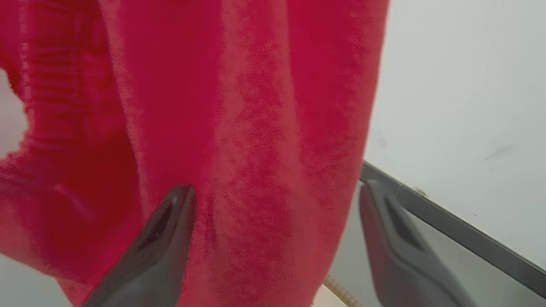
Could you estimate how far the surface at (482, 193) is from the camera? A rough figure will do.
59 centimetres
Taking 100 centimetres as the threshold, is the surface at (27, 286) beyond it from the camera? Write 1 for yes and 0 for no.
0
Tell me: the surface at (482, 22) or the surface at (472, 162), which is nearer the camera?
The surface at (482, 22)
